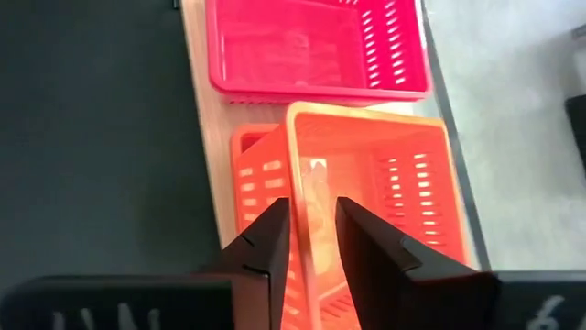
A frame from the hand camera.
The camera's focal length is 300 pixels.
Which way to the orange basket near 341,165 from the tool tip, left or right?
Answer: right
Going 8.7 cm along the direction the fingers point: short of the orange basket near 341,165 still? Return a boolean.
Answer: true
From the camera's perspective on the wrist, up or down to point at the red basket near 318,50?
Answer: up
how far till the fingertips are even with the red basket near 318,50
Answer: 20 cm
